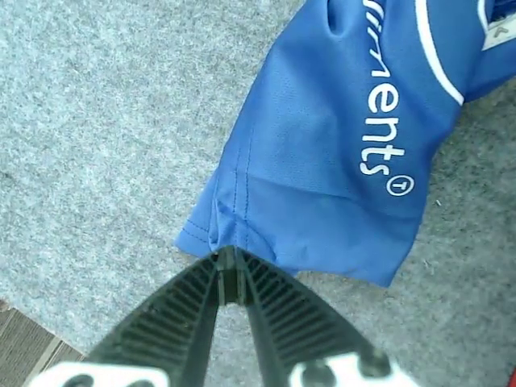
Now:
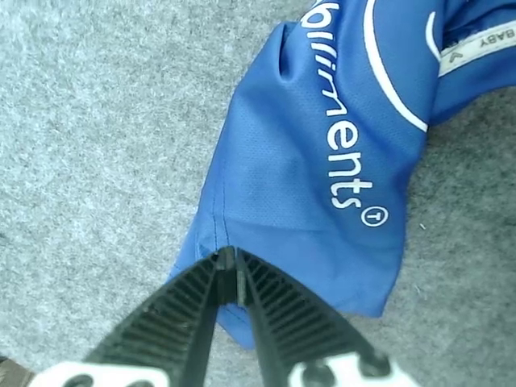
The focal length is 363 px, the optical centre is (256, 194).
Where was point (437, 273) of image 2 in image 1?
[446, 250]
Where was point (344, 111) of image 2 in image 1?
[387, 74]
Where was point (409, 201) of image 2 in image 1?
[430, 177]
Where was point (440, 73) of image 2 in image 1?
[484, 47]
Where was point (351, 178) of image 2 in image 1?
[384, 144]
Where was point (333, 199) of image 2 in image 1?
[361, 164]
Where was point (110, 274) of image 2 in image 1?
[119, 225]
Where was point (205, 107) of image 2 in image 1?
[234, 61]
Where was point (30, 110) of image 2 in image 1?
[48, 46]
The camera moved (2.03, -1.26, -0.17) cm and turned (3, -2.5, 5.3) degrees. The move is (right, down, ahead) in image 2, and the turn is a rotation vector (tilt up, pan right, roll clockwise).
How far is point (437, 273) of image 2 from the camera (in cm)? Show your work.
Match in image 1: (446, 250)
Lens distortion: small
Corrected for the turn = (446, 250) rotated by (-3, 2.5, -5.3) degrees = (474, 252)
Disparity in x = 474 - 437 = 37 px
Pixels from centre = 474 - 256 = 218 px
Depth = (focal length · move right - pixels from centre · move ahead) / disparity = (363 · 2.03 - 218 · (-0.17)) / 37 = (736.89 - (-37.06)) / 37 = 773.95 / 37 = 20.9 cm
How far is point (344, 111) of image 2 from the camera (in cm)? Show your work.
Match in image 1: (387, 74)
Lens distortion: small
Corrected for the turn = (387, 74) rotated by (-3, 2.5, -5.3) degrees = (392, 81)
Disparity in x = 392 - 344 = 48 px
Pixels from centre = 392 - 256 = 136 px
Depth = (focal length · move right - pixels from centre · move ahead) / disparity = (363 · 2.03 - 136 · (-0.17)) / 48 = (736.89 - (-23.12)) / 48 = 760.01 / 48 = 15.8 cm
